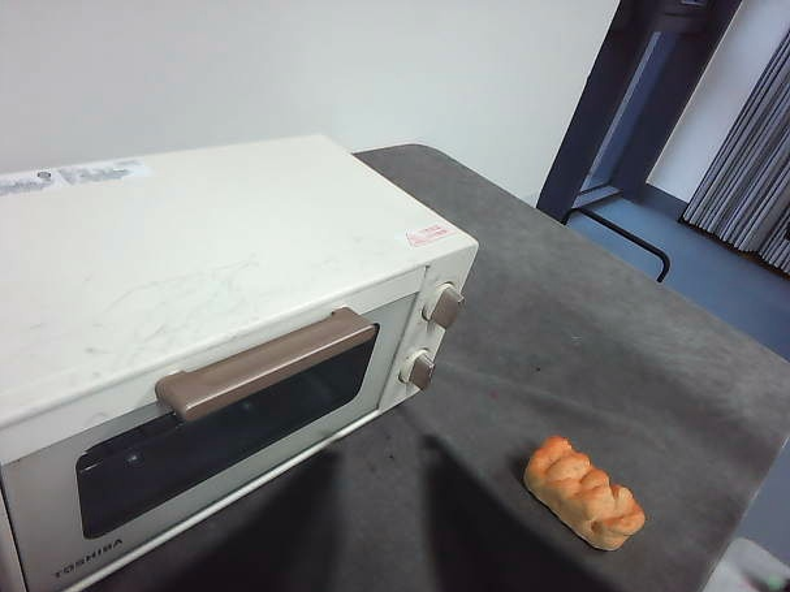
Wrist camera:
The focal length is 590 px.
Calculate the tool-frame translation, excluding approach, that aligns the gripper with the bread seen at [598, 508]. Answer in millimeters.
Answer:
182 to the right / 263 down
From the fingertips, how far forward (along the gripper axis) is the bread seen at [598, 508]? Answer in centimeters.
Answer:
31.2
